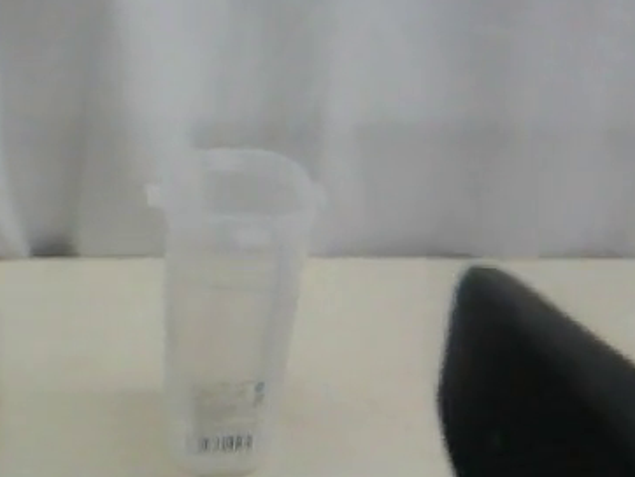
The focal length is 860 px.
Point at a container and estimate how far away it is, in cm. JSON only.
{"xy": [216, 223], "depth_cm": 40.1}
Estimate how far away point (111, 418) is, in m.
0.51
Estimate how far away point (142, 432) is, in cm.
50.3
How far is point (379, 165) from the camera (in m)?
0.67
